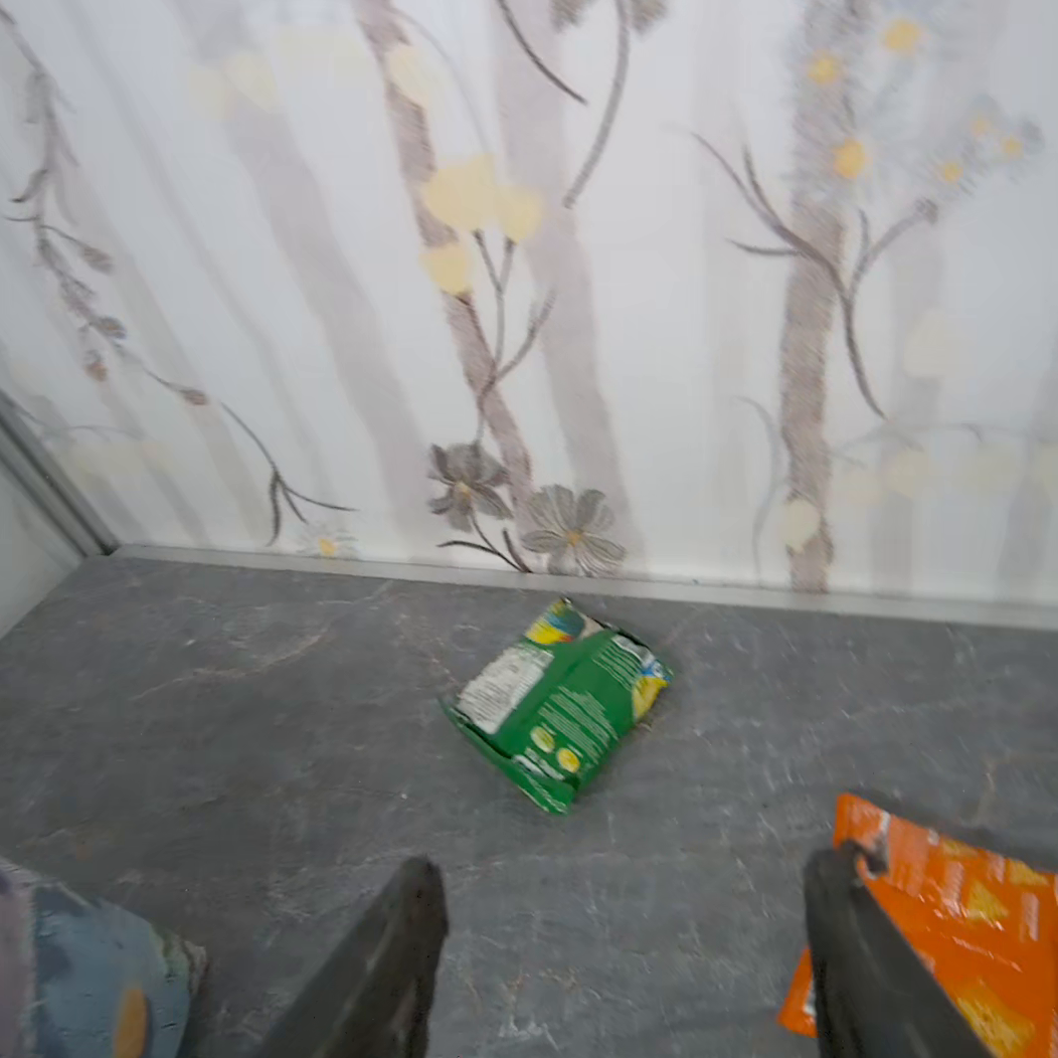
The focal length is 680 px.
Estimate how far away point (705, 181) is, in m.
0.434
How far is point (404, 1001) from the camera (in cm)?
8.8
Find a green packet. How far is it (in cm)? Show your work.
Location: (567, 688)
Opposite edges: (496, 766), (622, 631)
Size in pixels = √((622 − 496)² + (766 − 631)²) = 185 px
Actual size ≈ 13.4 cm
Distance = focal length × actual size / size in pixels = 680 × 13.4 / 185 = 49.3 cm
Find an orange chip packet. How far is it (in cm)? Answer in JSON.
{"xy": [1004, 926], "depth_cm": 35.3}
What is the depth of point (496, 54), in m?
0.418
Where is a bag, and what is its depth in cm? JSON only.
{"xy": [31, 1040], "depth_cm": 26.1}
